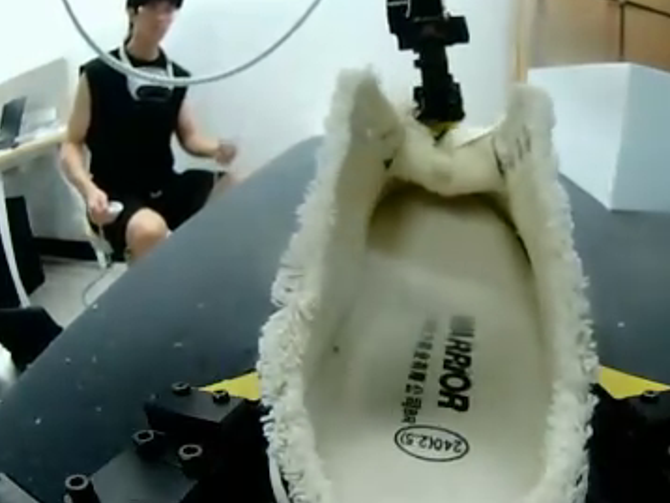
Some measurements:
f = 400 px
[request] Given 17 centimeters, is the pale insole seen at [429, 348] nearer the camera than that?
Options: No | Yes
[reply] Yes
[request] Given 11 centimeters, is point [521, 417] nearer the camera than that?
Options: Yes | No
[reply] Yes
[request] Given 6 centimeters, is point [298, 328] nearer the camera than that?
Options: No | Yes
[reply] No
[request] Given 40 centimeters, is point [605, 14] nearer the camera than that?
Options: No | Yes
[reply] No
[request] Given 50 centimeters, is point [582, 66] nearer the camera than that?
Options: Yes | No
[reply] Yes
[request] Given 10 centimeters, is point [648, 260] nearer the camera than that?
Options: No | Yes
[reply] No
